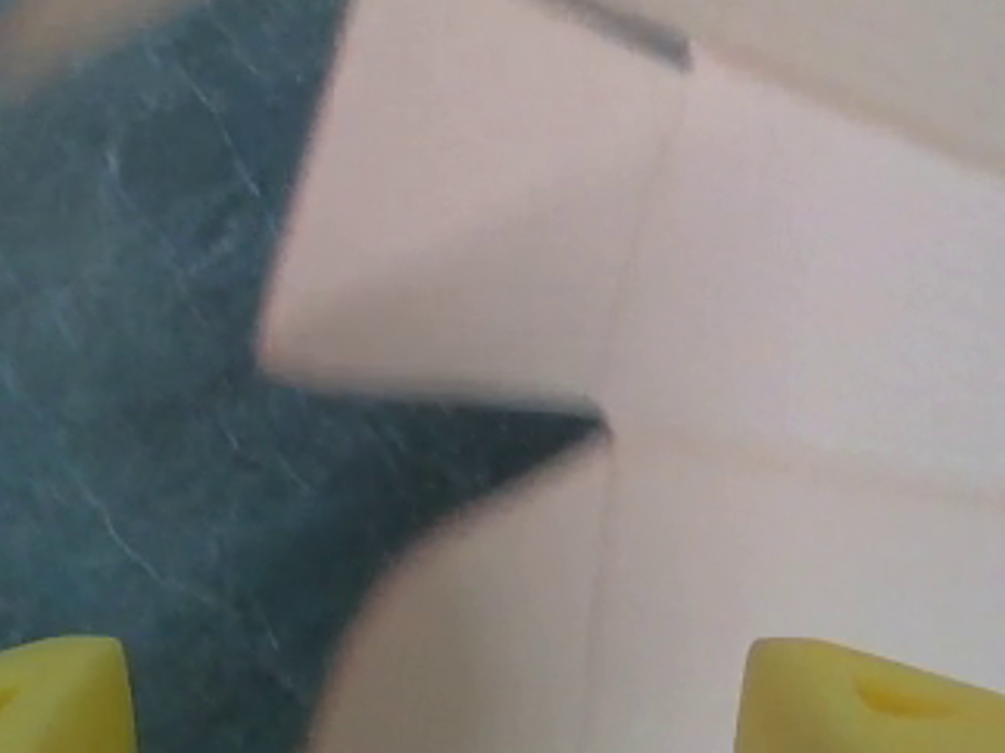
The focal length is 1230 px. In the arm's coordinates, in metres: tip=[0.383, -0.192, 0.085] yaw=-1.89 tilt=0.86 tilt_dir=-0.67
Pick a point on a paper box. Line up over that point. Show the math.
Paper box: at (881, 82)
Going straight down, the gripper lands at: (234, 686)
Gap right in the picture ≈ 0.055 m
Gap up in the picture ≈ 0.063 m
Picture right, in the arm's axes = (cos(yaw), sin(yaw)) = (cos(-1.89), sin(-1.89)) = (-0.314, -0.949)
Picture up, in the arm's axes = (-sin(yaw), cos(yaw)) = (0.949, -0.314)
Move = gap right × picture right + gap up × picture up = 0.055 × (-0.314, -0.949) + 0.063 × (0.949, -0.314) = (0.043, -0.072) m
New position = tip + move = (0.383, -0.192) + (0.043, -0.072) = (0.426, -0.264) m
Length of the move = √(0.043² + (-0.072)²) = 0.084 m
Lined up before moving (within 0.02 m)? 0.084 ≥ 0.02, so no
